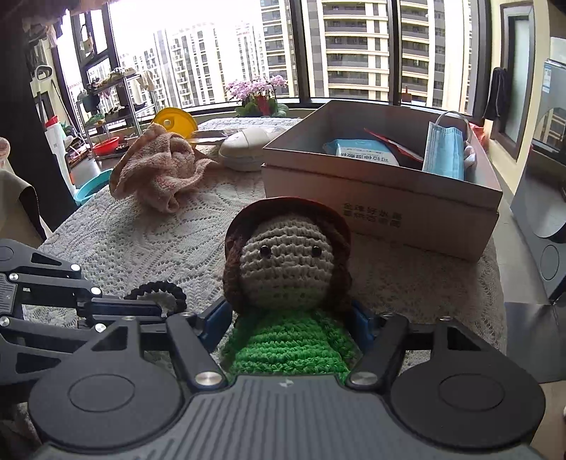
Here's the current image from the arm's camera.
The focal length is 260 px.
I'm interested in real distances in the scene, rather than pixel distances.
### I want to know how far the point at (113, 137) is from the point at (108, 202).
~118 in

### Find the difference in distance from the camera, the point at (266, 82) versus the open pink box located at (382, 209).
53 in farther.

### If I'm looking through this camera, how far away is the point at (109, 336)?
The point at (109, 336) sits about 3 in away.

